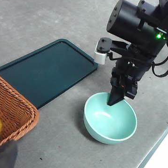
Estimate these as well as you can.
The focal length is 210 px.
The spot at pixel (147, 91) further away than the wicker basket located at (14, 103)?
yes
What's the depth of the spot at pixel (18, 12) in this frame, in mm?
767 millimeters
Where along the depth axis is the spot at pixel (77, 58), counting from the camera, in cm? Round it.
64 centimeters
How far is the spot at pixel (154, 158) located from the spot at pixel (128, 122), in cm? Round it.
10 centimeters
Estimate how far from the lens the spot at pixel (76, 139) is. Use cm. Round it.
47 centimeters
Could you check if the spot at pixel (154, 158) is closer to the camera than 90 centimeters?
yes
